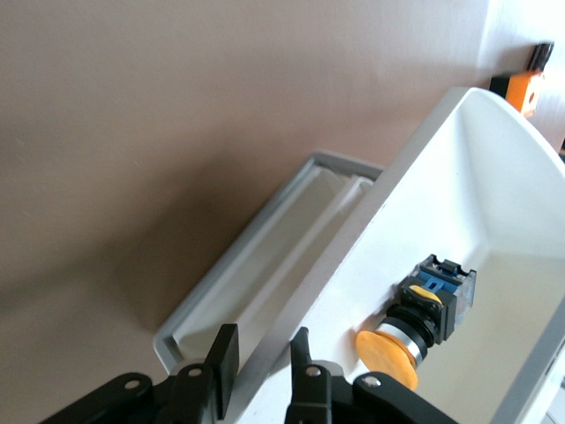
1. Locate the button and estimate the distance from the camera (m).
(410, 331), 0.189 m
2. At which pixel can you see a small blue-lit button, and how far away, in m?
I don't see the small blue-lit button anywhere in the frame.
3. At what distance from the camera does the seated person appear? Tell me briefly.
This image doesn't seem to have a seated person in it.
